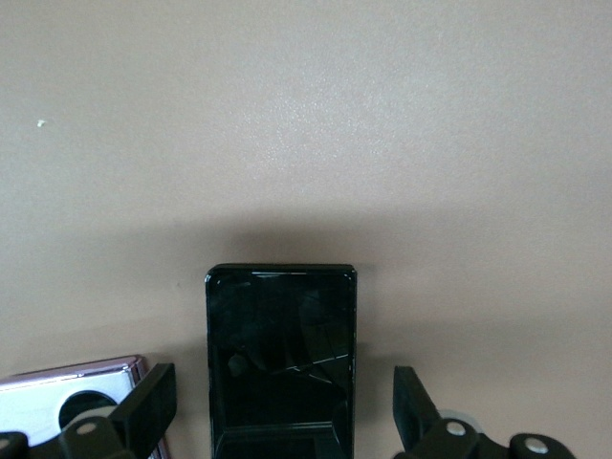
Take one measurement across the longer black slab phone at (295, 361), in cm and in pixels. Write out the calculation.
True size: about 6.9 cm
Edges: (208, 361), (354, 361)
Size in the image = 354 - 208 = 146 px
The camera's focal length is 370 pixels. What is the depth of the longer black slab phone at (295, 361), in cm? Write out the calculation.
Distance = focal length * true size / size in the image = 370 * 6.9 / 146 = 17.5 cm
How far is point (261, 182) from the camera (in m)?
0.175
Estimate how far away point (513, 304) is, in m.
0.182
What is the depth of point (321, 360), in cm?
17.5
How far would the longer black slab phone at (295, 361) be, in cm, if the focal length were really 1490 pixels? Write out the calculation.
Distance = focal length * true size / size in the image = 1490 * 6.9 / 146 = 70.4 cm
